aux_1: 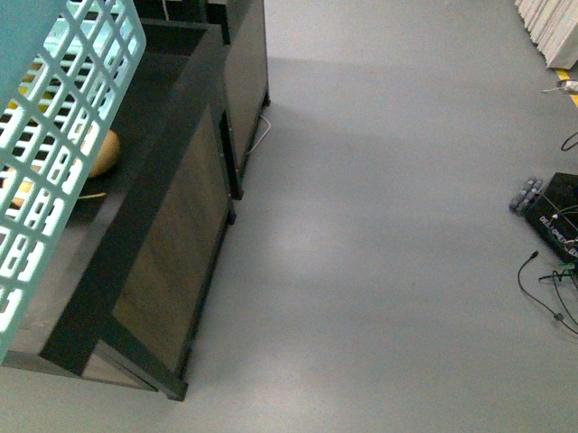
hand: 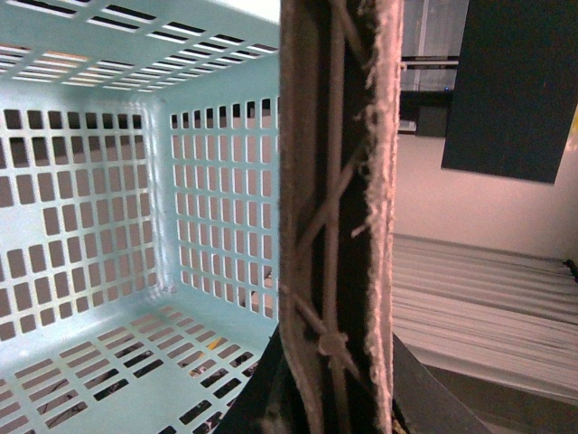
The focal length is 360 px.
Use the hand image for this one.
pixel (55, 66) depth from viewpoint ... 23.5 centimeters
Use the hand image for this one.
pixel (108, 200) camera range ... 33.3 centimeters
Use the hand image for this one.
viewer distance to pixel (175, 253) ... 38.7 centimeters
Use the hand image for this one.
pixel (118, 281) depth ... 34.9 centimeters
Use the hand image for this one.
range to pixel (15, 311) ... 28.7 centimeters
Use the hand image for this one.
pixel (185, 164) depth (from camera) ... 35.2 centimeters
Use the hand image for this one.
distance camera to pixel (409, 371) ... 7.6 centimeters
